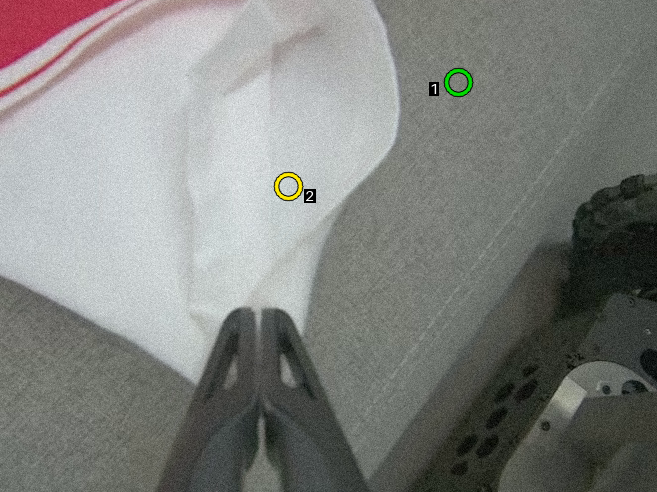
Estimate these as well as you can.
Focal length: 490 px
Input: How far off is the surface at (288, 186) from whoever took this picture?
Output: 14.8 cm
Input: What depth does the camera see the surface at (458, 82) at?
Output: 22.7 cm
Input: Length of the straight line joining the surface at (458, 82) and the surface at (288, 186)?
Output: 11.6 cm
